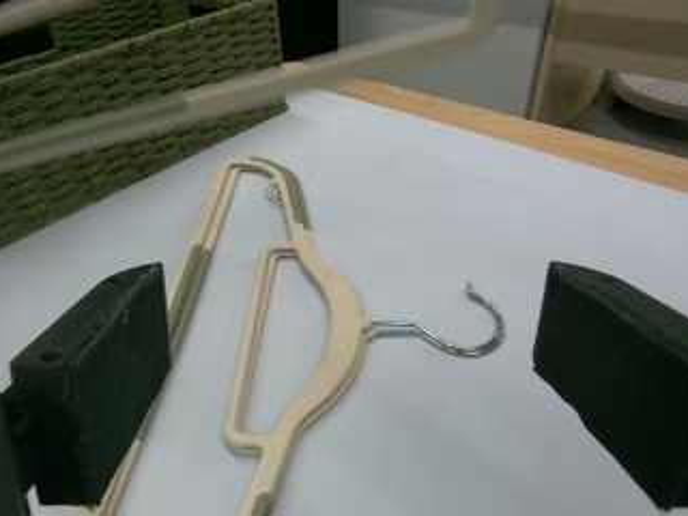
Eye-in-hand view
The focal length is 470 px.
**Along the camera's optical axis, how much farther is point (16, 93) than point (403, 467) in centimeters? Answer in JSON.**
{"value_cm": 11.1}

**depth from camera for point (304, 198)
Report lengths in centimeters. Answer in JSON.**
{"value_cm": 39.5}

**depth from camera for point (13, 314)
Report lengths in centimeters. Answer in JSON.**
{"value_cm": 30.6}

**please estimate depth for point (529, 250)
Report lengths in centimeters. Answer in JSON.**
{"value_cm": 33.2}

**I'd like the distance from the camera to point (411, 319). Report lengths in centimeters. Answer in JSON.**
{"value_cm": 28.9}

**Report the depth value at point (201, 437). Report lengths in centimeters. Answer in JSON.**
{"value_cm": 23.4}

**What is the true 3D distance from point (411, 319) to point (13, 314) in centimeters? Answer in JSON.**
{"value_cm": 26.9}

